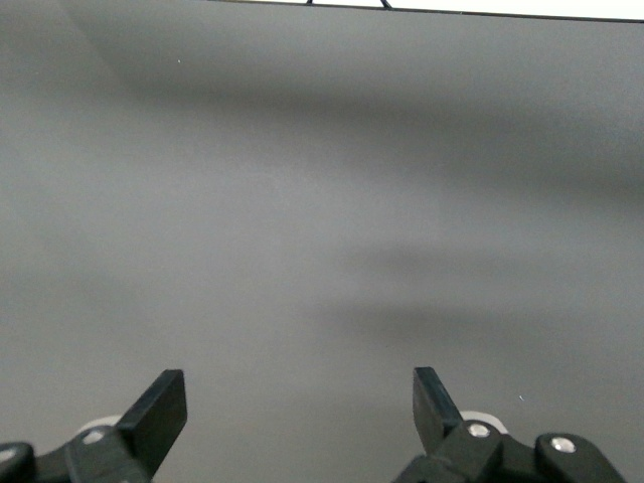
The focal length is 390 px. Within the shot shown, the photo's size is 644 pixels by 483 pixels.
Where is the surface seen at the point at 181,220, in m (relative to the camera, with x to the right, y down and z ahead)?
(-0.192, -0.033, 0.520)

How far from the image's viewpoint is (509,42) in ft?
1.496

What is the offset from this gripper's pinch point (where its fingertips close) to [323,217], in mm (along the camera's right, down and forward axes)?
(8, -98, 339)

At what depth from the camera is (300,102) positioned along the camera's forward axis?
1.592 feet

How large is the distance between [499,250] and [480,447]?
1.422 ft

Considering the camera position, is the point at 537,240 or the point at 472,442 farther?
the point at 537,240

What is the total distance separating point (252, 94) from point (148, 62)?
0.462 feet

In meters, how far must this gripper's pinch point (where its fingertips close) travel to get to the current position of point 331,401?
0.404

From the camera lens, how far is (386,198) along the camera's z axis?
19.41 inches

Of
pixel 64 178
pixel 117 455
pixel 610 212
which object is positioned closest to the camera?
pixel 117 455

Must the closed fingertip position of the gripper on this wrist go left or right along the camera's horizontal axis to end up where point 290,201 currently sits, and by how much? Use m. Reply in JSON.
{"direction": "left", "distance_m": 0.035}

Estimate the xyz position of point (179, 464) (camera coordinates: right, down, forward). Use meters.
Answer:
(-0.215, 0.324, 0.572)

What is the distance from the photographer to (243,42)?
0.481m

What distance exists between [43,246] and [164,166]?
8.38 inches

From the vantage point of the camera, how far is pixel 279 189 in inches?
19.80

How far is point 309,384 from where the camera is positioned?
1.763 ft

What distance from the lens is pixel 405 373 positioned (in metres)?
0.523

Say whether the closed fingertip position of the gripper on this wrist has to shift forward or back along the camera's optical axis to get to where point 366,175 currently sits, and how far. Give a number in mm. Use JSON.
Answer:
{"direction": "forward", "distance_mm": 327}

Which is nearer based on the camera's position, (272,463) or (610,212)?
(610,212)

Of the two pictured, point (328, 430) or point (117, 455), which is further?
point (328, 430)

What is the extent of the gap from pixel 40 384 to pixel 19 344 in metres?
0.067

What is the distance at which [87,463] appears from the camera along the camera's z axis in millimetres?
96

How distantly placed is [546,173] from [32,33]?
676mm

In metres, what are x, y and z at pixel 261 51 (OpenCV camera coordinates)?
(-0.079, -0.241, 0.481)

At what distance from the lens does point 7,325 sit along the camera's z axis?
0.563 meters

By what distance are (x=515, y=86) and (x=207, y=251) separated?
0.437 m

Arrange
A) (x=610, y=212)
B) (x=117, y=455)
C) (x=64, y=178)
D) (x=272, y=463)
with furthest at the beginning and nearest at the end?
(x=272, y=463), (x=64, y=178), (x=610, y=212), (x=117, y=455)
